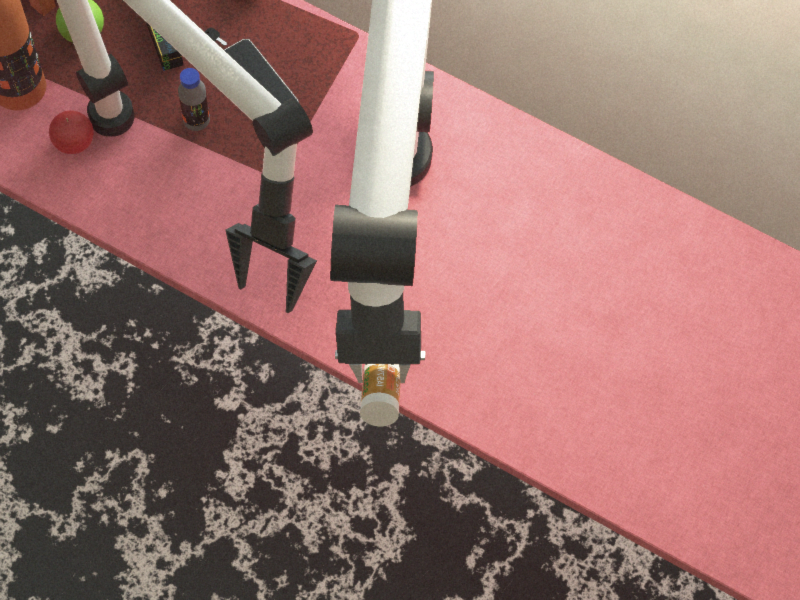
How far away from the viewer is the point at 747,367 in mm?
2291

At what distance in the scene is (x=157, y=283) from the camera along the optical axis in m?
3.146

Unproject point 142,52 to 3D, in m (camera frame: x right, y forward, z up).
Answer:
(-0.427, 2.481, 0.410)

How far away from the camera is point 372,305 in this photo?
184.5cm

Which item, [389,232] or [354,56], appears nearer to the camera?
[389,232]

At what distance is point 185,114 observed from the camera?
2.385m

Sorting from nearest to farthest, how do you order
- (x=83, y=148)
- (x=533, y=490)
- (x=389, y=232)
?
(x=389, y=232) → (x=83, y=148) → (x=533, y=490)

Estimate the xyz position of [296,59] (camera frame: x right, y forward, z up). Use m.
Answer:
(-0.172, 2.488, 0.400)

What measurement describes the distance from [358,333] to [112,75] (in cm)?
67.5

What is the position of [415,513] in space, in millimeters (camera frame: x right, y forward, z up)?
(31, 2962, -423)

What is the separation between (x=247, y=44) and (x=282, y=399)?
844 mm

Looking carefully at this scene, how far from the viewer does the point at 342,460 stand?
3.002m

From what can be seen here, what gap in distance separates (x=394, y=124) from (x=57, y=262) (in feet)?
5.050

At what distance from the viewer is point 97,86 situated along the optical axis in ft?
7.518

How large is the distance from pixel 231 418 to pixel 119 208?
2.552 feet

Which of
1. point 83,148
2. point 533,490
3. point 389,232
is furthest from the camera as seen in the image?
point 533,490

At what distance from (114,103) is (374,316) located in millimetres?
727

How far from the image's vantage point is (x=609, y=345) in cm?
229.7

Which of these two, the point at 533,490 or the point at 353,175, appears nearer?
the point at 353,175

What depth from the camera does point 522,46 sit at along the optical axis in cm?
286.0

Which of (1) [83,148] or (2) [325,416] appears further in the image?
(2) [325,416]

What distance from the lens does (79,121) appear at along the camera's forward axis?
2353mm

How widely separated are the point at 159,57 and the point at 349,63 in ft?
1.025
